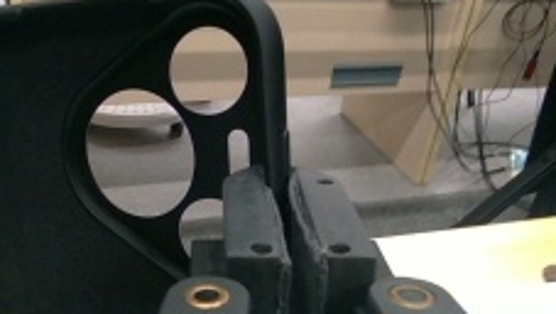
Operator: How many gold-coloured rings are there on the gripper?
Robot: There are two gold-coloured rings.
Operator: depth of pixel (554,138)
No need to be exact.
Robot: 1.5 m
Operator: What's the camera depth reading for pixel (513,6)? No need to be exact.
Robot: 1.6 m
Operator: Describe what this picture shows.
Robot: A dark gripper is in front of a black case-like object with rounded cutouts, with pale wooden furniture and loose cables in the background.
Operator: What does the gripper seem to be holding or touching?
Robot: The edge of a black case-like object
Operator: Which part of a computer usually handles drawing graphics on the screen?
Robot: The graphics processor (GPU)
